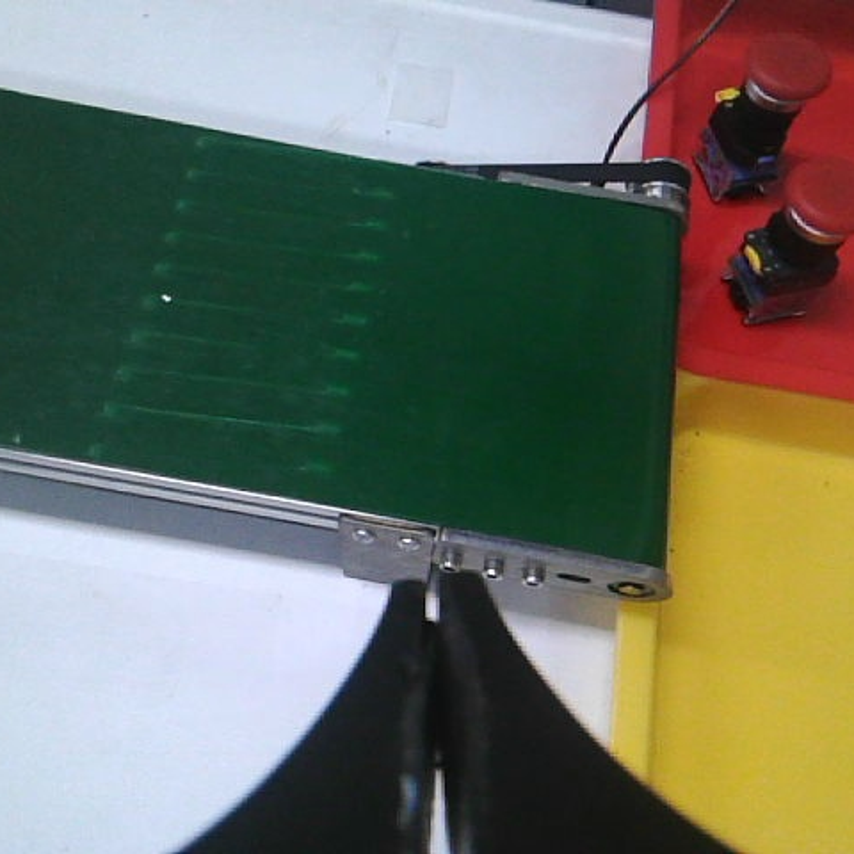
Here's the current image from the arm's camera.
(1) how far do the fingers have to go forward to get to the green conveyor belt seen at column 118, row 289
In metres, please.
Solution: Approximately 0.216 m.
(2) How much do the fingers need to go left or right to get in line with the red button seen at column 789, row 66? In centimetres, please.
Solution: Right by 15.2 cm.
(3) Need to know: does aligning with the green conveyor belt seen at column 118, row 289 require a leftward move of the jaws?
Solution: Yes.
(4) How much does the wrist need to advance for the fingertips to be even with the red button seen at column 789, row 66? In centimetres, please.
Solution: Approximately 31.7 cm.
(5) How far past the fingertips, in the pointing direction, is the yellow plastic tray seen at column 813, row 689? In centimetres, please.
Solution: Approximately 18.6 cm.
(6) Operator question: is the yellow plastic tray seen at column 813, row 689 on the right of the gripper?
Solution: Yes.
